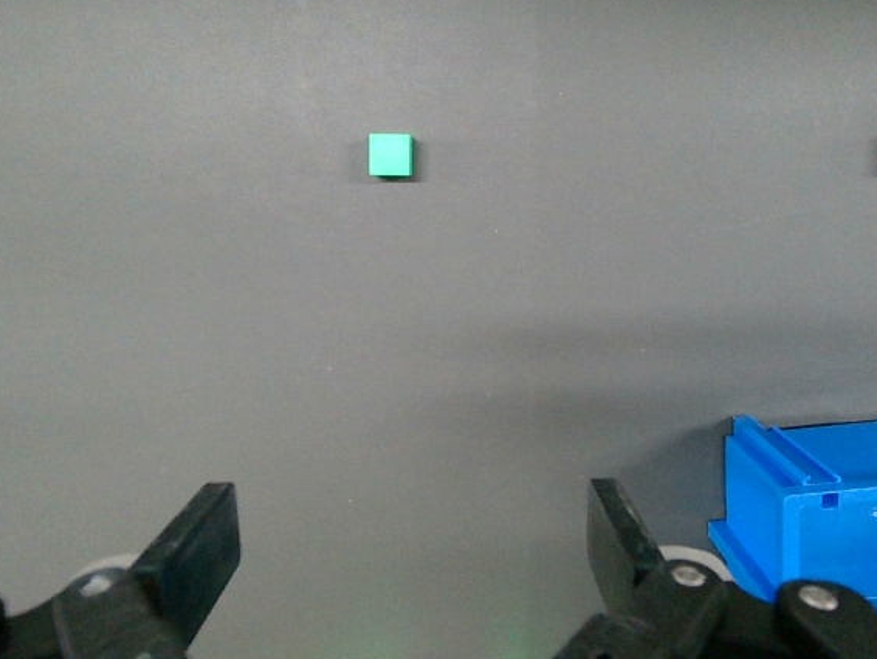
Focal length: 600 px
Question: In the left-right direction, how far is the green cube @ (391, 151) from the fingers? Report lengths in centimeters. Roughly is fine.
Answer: left: 4 cm

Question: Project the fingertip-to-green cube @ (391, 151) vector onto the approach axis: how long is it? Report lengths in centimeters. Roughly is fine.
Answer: ~37 cm

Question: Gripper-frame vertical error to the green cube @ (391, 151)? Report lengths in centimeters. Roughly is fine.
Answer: up: 15 cm

